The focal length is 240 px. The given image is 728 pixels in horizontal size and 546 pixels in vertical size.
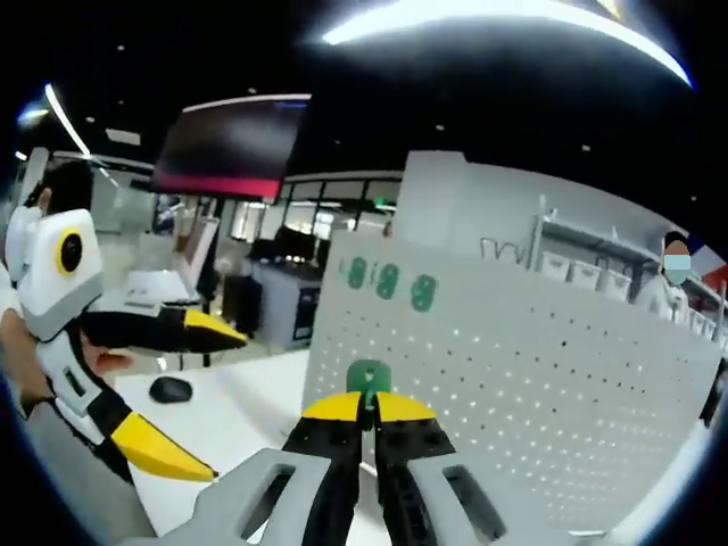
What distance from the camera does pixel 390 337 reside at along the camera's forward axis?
308 mm

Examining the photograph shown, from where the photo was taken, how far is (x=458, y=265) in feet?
0.863

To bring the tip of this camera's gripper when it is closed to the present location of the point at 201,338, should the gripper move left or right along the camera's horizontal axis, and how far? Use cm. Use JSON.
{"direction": "left", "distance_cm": 12.5}

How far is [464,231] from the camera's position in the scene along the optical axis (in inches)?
103.06

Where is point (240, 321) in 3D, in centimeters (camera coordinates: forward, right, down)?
(227.3, -135.4, 42.3)

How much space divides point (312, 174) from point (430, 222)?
3.080 metres

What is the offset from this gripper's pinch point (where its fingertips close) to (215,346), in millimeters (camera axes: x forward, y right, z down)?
(11, -118, -10)

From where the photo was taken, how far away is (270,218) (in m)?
4.847

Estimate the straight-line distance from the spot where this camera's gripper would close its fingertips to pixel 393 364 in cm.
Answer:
18.7

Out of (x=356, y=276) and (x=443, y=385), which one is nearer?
(x=443, y=385)

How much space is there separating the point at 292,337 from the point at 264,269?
2.576 feet

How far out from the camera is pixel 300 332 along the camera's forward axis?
7.921 feet

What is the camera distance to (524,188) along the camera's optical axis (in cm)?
219.0

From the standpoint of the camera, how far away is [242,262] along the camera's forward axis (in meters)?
2.641

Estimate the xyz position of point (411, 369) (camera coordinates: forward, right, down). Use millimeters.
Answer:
(290, 54, 112)

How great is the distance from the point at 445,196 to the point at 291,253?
197.6 cm

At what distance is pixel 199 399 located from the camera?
35.0 cm

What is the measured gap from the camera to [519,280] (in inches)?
8.82

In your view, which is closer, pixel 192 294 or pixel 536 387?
pixel 536 387

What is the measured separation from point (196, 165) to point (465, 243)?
8.701 feet

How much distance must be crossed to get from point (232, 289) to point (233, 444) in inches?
95.09

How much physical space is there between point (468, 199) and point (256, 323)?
2824 mm

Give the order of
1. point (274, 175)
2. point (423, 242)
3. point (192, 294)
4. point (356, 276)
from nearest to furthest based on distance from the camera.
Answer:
point (356, 276), point (274, 175), point (192, 294), point (423, 242)

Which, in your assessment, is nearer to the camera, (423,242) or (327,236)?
(423,242)

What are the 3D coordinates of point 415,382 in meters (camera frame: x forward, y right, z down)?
(0.286, 0.061, 0.130)

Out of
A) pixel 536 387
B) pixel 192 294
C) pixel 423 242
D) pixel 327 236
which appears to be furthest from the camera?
pixel 327 236

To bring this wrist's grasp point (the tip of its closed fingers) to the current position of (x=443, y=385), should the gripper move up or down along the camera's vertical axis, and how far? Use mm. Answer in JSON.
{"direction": "down", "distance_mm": 72}
